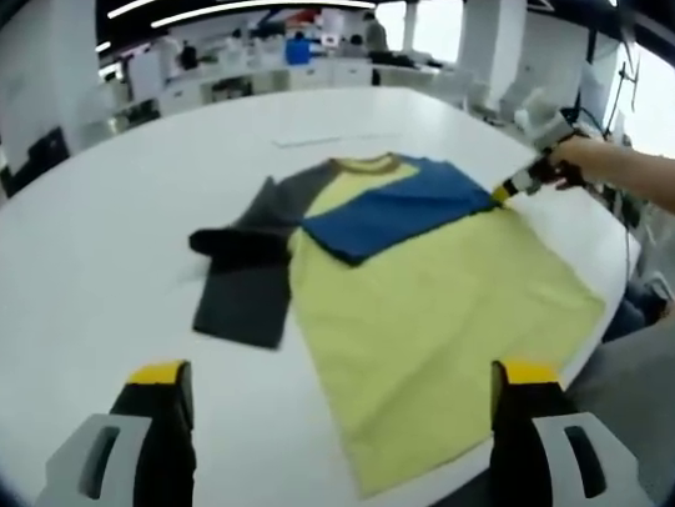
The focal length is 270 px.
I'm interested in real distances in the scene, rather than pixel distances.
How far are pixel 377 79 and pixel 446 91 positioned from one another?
1.628 metres

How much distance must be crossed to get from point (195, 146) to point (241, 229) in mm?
412

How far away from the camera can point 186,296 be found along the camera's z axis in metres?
0.237

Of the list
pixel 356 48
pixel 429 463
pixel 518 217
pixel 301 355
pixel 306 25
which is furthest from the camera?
pixel 306 25

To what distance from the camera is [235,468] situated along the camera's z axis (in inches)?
5.18

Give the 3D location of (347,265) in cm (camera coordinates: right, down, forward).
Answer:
(1.0, 1.2, 27.1)

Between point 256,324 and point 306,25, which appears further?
point 306,25

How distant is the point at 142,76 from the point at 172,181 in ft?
6.843

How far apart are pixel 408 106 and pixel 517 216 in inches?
24.67

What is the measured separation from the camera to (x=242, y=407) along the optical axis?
0.168m

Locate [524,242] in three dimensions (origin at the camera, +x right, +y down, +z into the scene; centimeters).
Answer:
(26.5, -1.5, 30.8)

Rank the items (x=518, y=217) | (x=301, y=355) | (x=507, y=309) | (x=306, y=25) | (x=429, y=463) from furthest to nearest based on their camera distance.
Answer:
(x=306, y=25) > (x=518, y=217) > (x=507, y=309) > (x=301, y=355) > (x=429, y=463)

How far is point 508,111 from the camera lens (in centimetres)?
274.2

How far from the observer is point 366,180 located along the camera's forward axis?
39.3 cm

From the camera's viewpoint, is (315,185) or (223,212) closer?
(223,212)

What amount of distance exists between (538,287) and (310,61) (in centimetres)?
258.4

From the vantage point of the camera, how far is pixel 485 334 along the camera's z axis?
21.4 cm

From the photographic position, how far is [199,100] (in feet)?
5.652

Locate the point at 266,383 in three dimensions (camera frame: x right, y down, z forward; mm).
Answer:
(-55, 101, 184)

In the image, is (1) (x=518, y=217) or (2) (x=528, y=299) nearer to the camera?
(2) (x=528, y=299)

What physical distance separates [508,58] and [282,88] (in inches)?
134.52

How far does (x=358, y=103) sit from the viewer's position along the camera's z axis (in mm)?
781

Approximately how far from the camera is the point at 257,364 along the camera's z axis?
19.5cm
